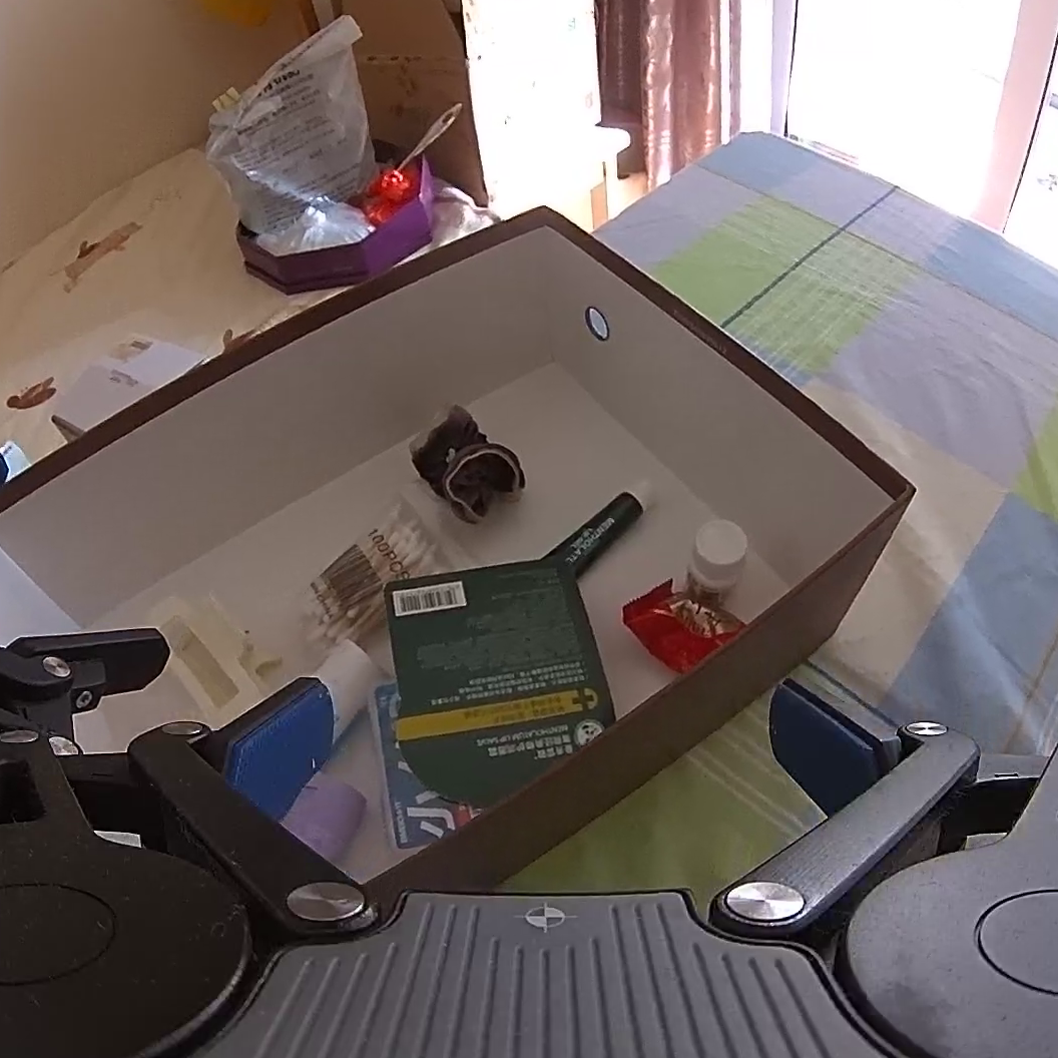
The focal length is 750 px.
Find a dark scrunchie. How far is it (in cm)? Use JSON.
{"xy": [469, 465], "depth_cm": 37.3}
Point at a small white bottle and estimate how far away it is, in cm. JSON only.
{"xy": [714, 560], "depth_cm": 33.2}
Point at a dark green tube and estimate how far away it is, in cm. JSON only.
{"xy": [602, 530], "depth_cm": 38.8}
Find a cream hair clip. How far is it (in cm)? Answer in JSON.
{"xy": [206, 660], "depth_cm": 33.7}
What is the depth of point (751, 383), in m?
0.32
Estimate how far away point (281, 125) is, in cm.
98.1
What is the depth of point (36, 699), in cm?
13.3
